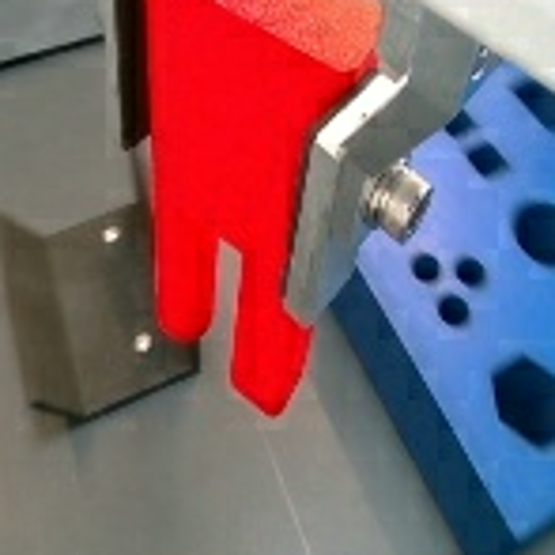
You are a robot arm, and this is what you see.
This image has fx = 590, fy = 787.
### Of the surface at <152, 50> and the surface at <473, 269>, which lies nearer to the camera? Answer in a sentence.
In the comparison between the surface at <152, 50> and the surface at <473, 269>, the closer to the camera is the surface at <152, 50>.

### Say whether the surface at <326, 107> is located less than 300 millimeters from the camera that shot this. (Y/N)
Y

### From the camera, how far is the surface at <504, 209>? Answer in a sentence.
The surface at <504, 209> appears at a camera distance of 405 millimeters.

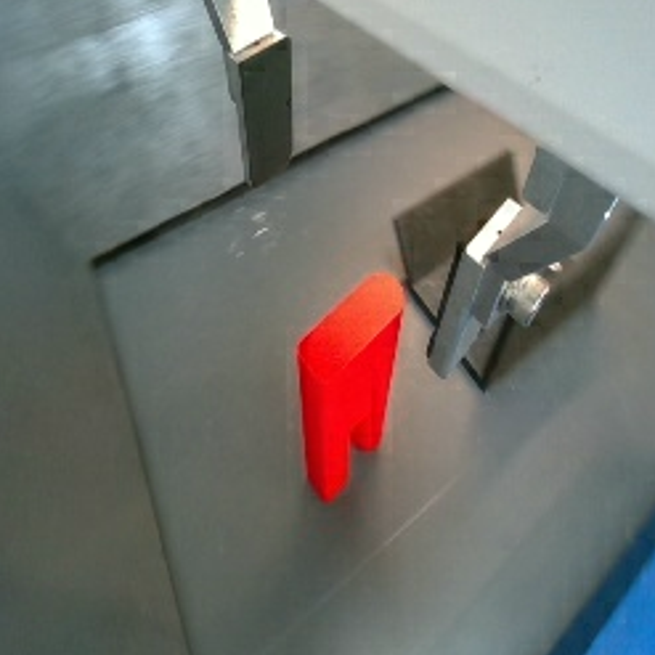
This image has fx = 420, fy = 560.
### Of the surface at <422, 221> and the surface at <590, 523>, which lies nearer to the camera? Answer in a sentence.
In the comparison between the surface at <422, 221> and the surface at <590, 523>, the closer to the camera is the surface at <590, 523>.

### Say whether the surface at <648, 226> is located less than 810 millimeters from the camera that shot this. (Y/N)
Y

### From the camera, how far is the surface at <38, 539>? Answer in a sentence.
The surface at <38, 539> appears at a camera distance of 183 millimeters.

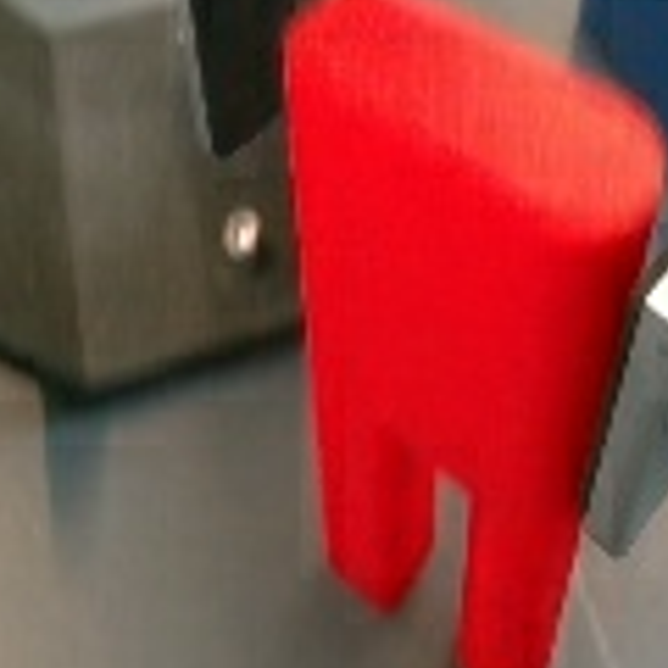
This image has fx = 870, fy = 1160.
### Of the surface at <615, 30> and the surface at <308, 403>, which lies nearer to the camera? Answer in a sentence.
In the comparison between the surface at <615, 30> and the surface at <308, 403>, the closer to the camera is the surface at <308, 403>.

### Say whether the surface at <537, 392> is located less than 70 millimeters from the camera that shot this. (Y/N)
N

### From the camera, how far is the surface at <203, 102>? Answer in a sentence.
The surface at <203, 102> appears at a camera distance of 156 millimeters.

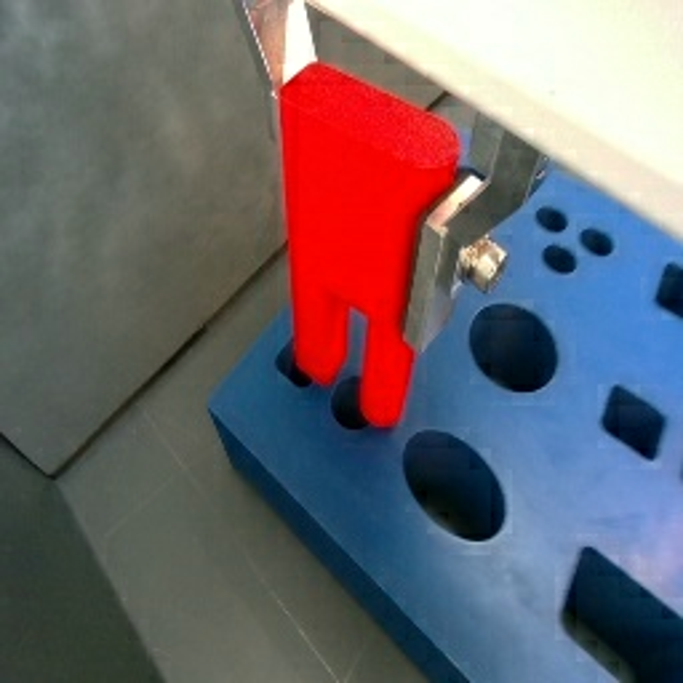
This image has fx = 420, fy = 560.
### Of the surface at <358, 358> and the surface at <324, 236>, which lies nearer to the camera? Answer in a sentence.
In the comparison between the surface at <358, 358> and the surface at <324, 236>, the closer to the camera is the surface at <324, 236>.

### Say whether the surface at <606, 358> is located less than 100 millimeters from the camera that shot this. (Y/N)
N

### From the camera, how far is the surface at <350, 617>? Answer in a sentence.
The surface at <350, 617> appears at a camera distance of 197 millimeters.

